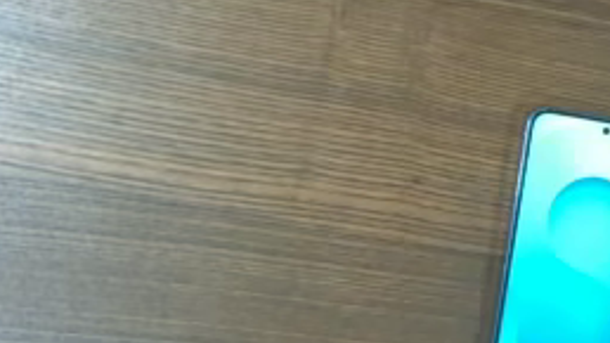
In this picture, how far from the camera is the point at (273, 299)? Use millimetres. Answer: 333
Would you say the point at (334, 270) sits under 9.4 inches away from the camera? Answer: Nope
